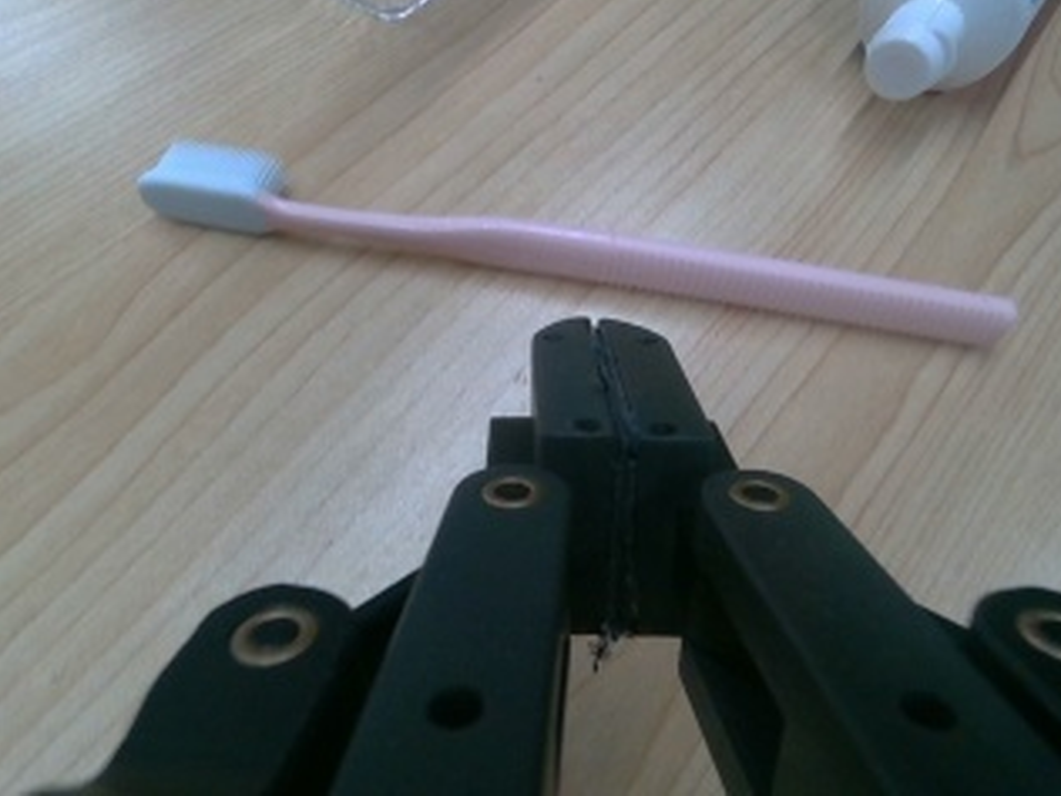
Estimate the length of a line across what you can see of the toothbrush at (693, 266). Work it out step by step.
Real size ≈ 18.7 cm
Endpoints: (144, 174), (1015, 320)
Size in the image = √((1015 − 144)² + (320 − 174)²) = 883 px
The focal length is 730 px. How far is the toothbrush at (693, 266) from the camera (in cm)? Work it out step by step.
Depth = focal length × real size / size in the image = 730 × 18.7 / 883 = 15.5 cm
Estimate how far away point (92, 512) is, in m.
0.136
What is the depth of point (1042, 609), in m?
0.061
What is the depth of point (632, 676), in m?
0.128
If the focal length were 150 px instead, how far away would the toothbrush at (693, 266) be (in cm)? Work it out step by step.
Depth = focal length × real size / size in the image = 150 × 18.7 / 883 = 3.2 cm
